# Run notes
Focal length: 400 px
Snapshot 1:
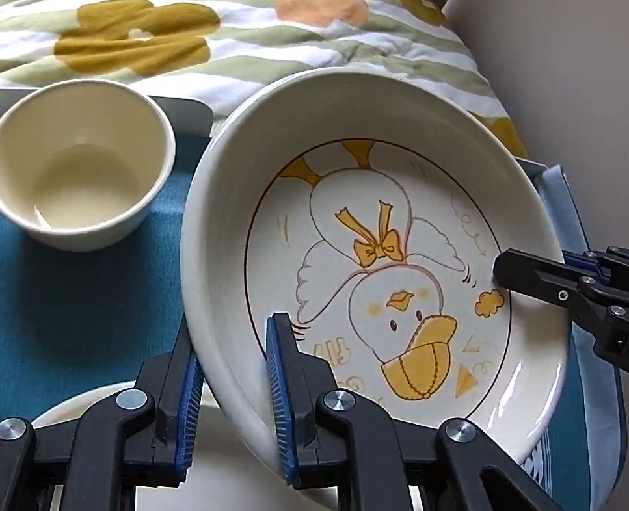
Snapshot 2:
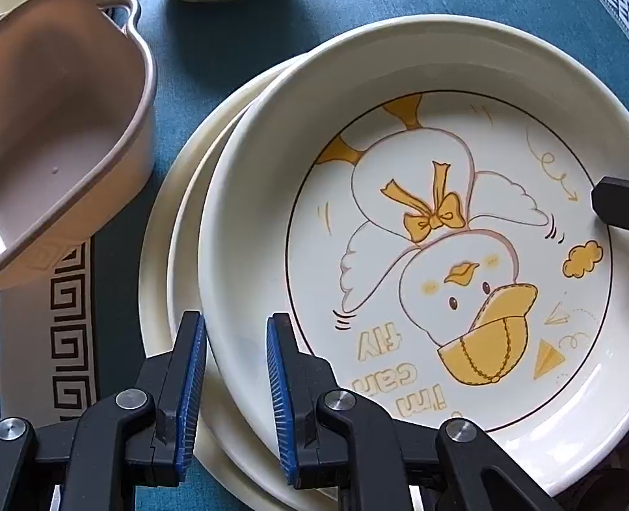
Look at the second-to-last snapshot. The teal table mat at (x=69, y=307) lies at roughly eight inches from the camera.
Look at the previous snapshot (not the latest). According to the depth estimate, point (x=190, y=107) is ten inches from the camera.
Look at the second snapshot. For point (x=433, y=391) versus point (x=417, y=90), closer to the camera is point (x=433, y=391).
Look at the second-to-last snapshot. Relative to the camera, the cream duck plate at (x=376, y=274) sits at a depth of six inches.
